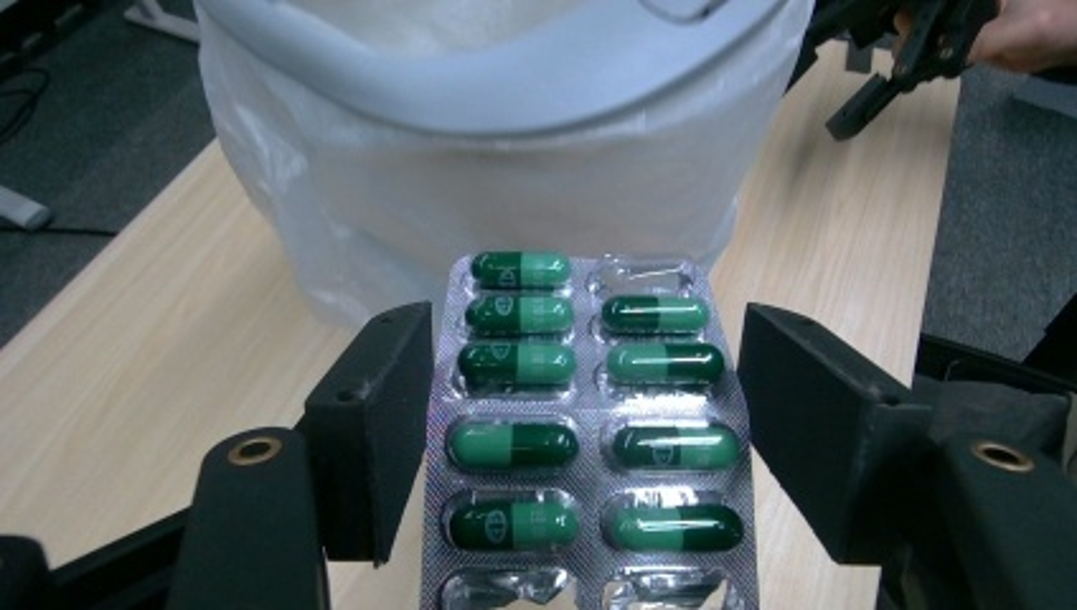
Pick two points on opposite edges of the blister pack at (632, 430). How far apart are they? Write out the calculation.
Physical size: about 5.4 cm
Edges: (428, 430), (748, 430)
Size in pixels = 748 - 428 = 320 px
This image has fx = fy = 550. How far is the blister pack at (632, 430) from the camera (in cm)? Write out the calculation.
Depth = focal length * physical size / size in pixels = 550 * 5.4 / 320 = 9.3 cm
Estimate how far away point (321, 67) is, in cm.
15.3
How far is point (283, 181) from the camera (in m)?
0.201
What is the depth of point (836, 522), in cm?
7.2
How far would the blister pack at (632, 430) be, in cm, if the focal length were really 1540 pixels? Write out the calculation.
Depth = focal length * physical size / size in pixels = 1540 * 5.4 / 320 = 26.0 cm
